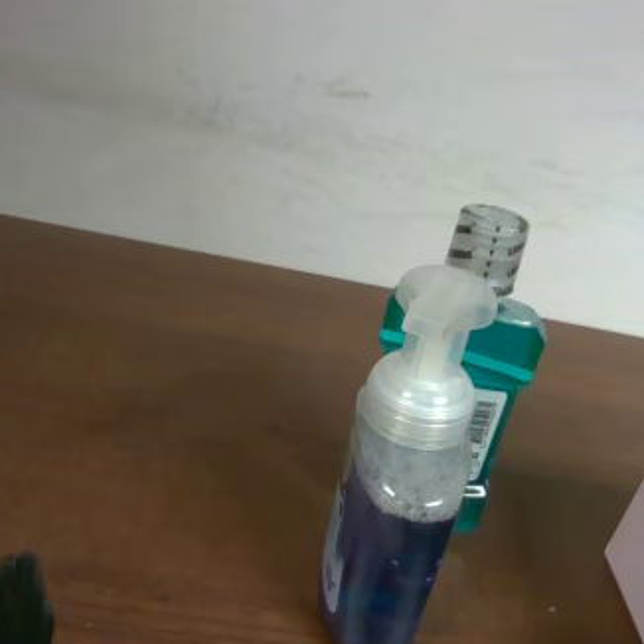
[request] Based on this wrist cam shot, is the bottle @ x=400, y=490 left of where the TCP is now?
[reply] no
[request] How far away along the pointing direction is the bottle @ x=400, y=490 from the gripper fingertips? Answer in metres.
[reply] 0.115
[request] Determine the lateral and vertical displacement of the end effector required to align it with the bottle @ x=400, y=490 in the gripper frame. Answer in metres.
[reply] right: 0.013, down: 0.072
